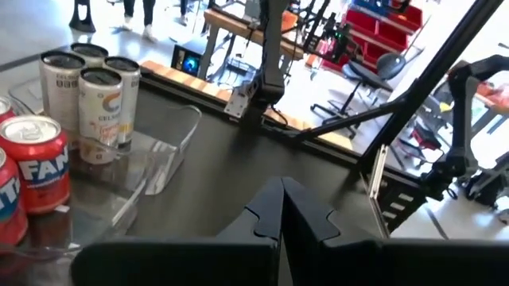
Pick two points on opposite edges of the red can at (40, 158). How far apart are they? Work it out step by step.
True size: about 12.8 cm
Opposite edges: (23, 115), (58, 205)
Size in the image = sqrt((58 - 23)^2 + (205 - 115)^2) = 97 px
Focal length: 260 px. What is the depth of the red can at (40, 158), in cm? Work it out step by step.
Depth = focal length * true size / size in the image = 260 * 12.8 / 97 = 34.3 cm
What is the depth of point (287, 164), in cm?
66.0
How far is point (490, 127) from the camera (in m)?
2.926
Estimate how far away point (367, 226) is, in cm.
57.8
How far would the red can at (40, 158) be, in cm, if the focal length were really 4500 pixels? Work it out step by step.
Depth = focal length * true size / size in the image = 4500 * 12.8 / 97 = 593.8 cm
